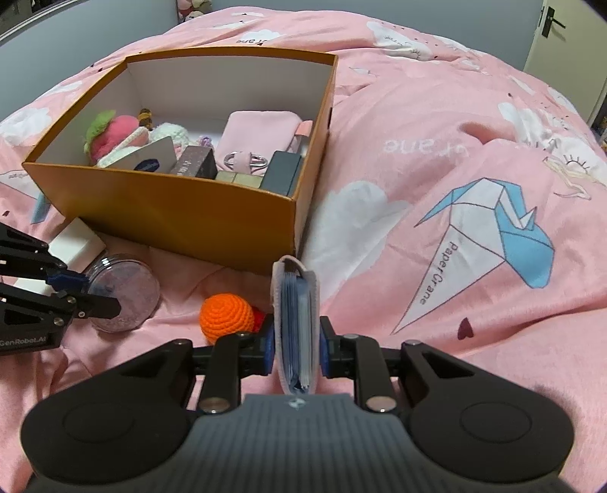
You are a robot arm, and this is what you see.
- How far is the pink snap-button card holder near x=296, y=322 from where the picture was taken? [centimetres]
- 12.6 centimetres
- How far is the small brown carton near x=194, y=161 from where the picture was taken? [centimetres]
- 20.6 centimetres
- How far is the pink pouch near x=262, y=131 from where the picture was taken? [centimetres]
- 29.2 centimetres
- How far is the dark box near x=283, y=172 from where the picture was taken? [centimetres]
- 21.7 centimetres
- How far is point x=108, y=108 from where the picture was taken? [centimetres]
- 28.2 centimetres
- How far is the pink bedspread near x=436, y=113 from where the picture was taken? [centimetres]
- 25.4 centimetres
